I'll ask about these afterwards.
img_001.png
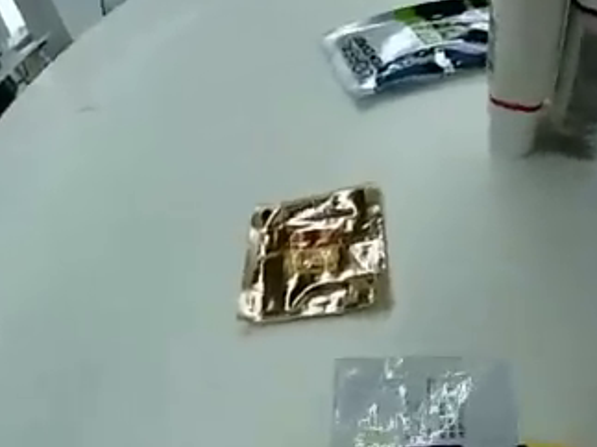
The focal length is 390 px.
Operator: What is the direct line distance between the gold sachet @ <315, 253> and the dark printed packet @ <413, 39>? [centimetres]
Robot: About 18.5 cm.
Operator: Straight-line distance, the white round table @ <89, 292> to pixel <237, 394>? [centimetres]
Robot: My estimate is 12.7 cm.
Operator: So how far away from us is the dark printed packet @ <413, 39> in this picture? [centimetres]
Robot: Approximately 25.5 cm.
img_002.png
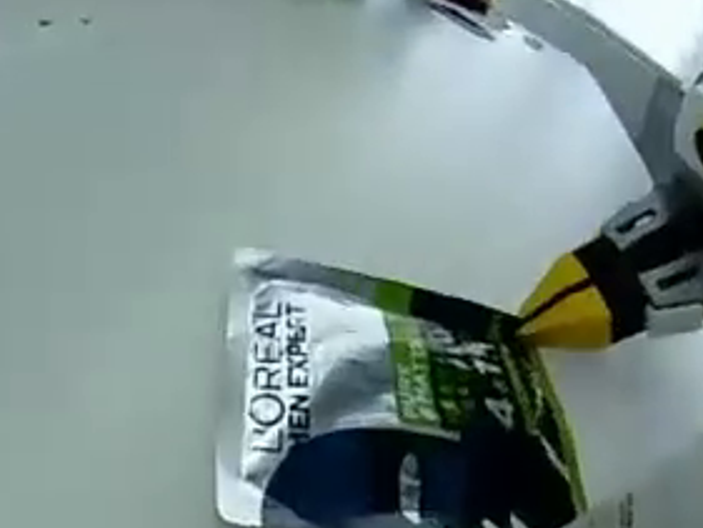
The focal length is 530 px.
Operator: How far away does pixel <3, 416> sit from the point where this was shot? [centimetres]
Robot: It's about 12.7 cm away.
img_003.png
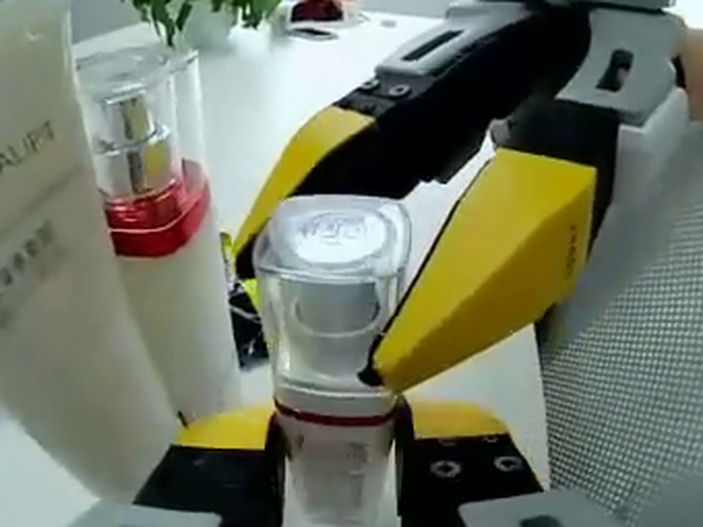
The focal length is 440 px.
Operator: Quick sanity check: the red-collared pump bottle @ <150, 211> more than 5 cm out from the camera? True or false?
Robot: true
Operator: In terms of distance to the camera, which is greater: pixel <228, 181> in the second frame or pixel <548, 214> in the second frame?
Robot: Looks like pixel <548, 214> in the second frame.
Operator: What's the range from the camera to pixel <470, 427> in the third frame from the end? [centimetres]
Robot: Maybe 10.0 cm.
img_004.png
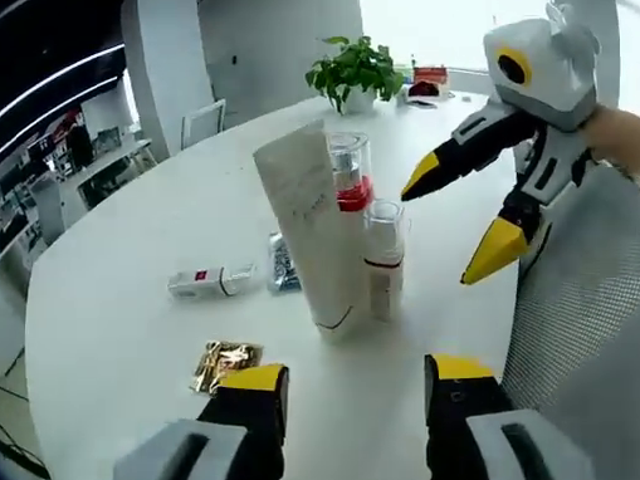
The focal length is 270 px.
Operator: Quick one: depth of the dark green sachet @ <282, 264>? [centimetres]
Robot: The camera is 33.2 cm from the dark green sachet @ <282, 264>.
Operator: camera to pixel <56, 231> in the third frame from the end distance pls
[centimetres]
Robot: It's roughly 18.9 cm from the lens.
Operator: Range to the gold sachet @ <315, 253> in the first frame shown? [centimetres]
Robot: 17.1 cm or so.
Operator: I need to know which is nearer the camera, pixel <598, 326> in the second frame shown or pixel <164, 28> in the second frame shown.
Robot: I'd say pixel <598, 326> in the second frame shown.
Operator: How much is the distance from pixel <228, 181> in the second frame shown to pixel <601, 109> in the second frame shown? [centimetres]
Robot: ~101.4 cm
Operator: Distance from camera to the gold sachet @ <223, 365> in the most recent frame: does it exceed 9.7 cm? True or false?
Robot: true
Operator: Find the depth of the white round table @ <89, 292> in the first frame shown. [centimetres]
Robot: It's roughly 21.2 cm from the lens.
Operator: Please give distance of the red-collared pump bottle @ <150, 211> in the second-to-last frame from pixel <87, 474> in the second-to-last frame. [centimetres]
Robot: Estimated: 7.6 cm.
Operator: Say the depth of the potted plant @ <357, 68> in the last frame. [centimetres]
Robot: About 82.0 cm from the camera.
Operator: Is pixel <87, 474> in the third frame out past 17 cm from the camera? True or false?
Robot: false
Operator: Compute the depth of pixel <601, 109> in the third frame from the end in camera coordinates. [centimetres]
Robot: Around 101.6 cm.
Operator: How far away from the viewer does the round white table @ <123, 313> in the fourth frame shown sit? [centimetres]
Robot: It's about 30.2 cm away.
